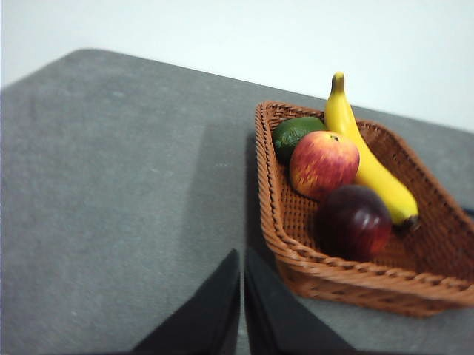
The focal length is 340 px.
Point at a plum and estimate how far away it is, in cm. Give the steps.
Location: (356, 222)
Opposite edges: (315, 212), (390, 232)
Apparent span = √((390 − 315)² + (232 − 212)²) = 78 px
Real span ≈ 6.4 cm
Depth = focal length × real span / apparent span = 340 × 6.4 / 78 = 27.9 cm
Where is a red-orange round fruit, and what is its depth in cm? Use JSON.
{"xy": [323, 162], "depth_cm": 33.0}
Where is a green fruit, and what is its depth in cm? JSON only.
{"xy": [292, 135], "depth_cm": 39.0}
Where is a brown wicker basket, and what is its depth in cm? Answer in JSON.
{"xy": [296, 252], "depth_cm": 21.8}
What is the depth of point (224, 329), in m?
0.084
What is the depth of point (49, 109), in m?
0.420
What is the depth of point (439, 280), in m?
0.226
